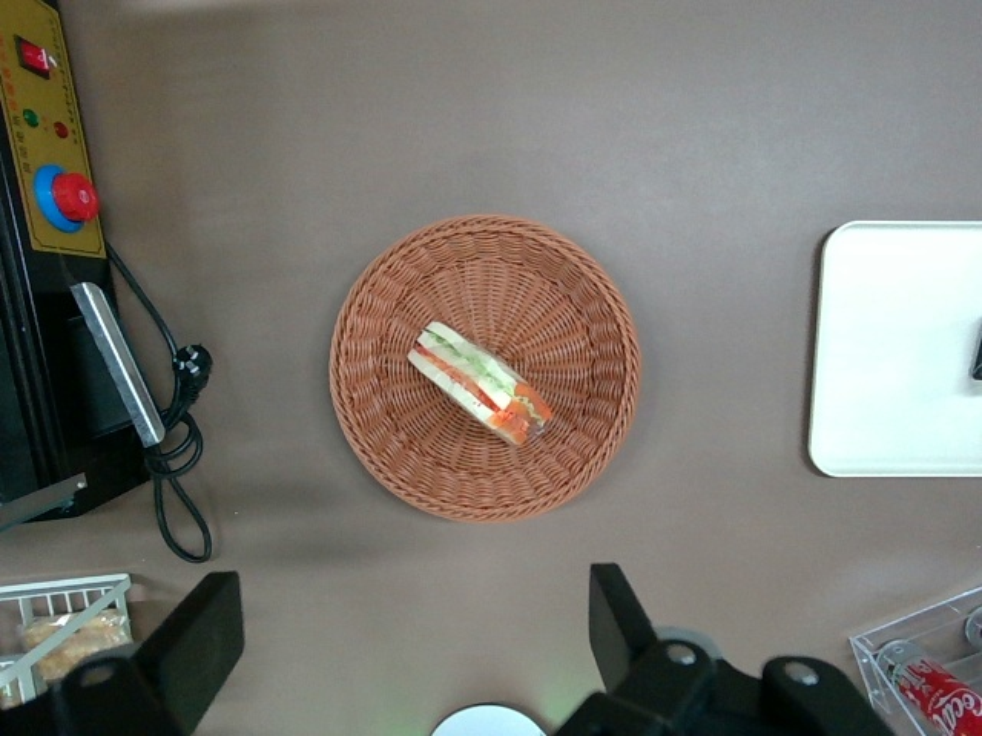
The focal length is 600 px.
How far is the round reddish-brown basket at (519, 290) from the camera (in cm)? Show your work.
Real span ≈ 29.1 cm
Edges: (330, 368), (639, 368)
Span in the image = 639 - 330 = 309 px
Depth = focal length × real span / span in the image = 600 × 29.1 / 309 = 56.5 cm
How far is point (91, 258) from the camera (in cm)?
56.0
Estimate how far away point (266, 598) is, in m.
0.648
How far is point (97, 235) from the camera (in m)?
0.574
